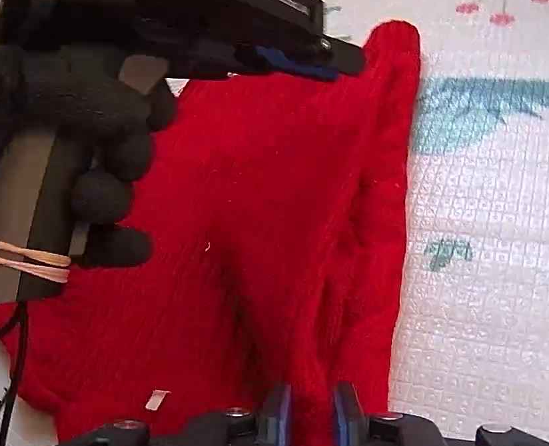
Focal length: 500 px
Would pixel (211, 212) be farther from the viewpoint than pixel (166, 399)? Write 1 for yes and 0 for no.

1

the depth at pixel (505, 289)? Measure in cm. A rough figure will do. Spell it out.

Twenty-two centimetres.

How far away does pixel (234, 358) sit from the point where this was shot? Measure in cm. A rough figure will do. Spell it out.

Twenty-two centimetres.

